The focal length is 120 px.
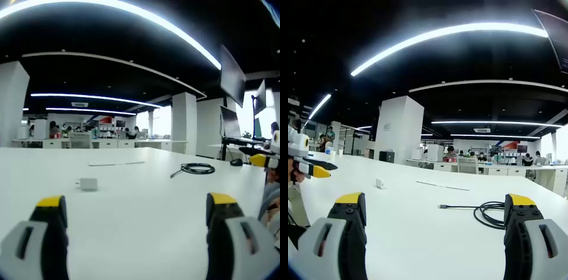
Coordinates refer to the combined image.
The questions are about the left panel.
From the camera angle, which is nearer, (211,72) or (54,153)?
(54,153)

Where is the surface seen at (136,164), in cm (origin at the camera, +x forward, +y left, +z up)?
(60.9, 1.9, -12.1)

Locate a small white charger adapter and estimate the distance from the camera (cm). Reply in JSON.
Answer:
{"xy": [88, 183], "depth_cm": 27.6}

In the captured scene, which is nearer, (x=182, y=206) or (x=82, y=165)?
(x=182, y=206)

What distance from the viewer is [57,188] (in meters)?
0.252

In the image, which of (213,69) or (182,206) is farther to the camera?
(213,69)

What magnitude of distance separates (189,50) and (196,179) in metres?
2.954

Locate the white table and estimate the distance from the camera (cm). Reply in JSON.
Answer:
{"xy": [138, 233], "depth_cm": 14.4}

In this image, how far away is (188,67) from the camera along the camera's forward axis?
282.0cm

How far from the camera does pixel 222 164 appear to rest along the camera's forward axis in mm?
570

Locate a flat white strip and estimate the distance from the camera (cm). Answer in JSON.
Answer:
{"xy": [115, 163], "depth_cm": 60.5}

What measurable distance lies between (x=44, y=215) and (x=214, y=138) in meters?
5.416

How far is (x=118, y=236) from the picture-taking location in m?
0.134

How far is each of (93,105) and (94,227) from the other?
6.185 meters

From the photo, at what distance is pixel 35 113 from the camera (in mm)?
4255

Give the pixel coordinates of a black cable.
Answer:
(197, 168)

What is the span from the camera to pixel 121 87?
14.139ft

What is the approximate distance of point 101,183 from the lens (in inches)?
13.14

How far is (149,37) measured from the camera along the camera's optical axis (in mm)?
1832

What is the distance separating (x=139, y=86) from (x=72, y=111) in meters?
3.618

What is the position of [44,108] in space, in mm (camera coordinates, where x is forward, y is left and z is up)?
(4548, 4674, 1573)
